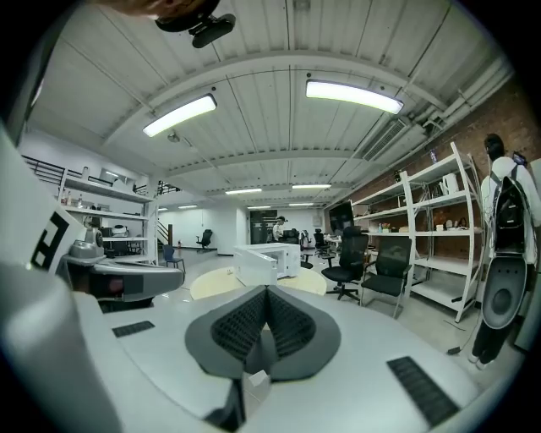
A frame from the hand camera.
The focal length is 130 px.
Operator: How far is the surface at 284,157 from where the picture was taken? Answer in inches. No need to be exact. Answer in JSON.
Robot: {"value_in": 105}
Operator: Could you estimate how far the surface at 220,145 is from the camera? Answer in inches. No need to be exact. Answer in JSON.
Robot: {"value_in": 94}
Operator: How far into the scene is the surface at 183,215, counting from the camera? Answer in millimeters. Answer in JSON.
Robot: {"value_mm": 5291}
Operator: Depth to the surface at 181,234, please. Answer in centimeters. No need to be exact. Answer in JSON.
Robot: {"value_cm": 528}
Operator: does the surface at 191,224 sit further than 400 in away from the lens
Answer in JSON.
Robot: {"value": false}
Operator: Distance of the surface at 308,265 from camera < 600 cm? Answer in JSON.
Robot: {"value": true}
